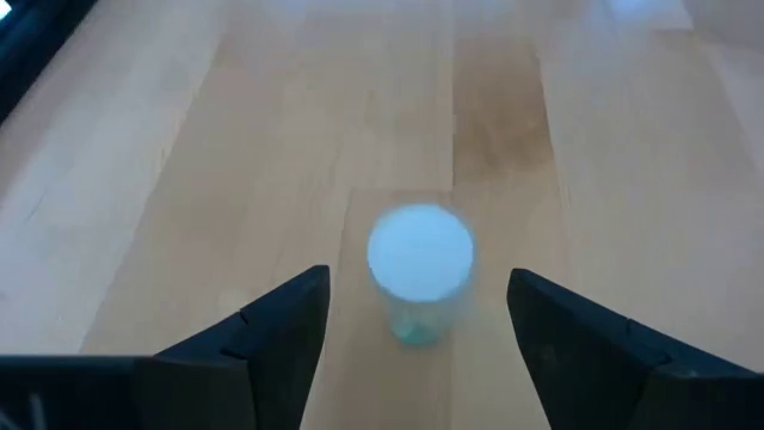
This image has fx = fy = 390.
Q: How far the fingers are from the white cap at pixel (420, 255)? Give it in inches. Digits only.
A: 0.6
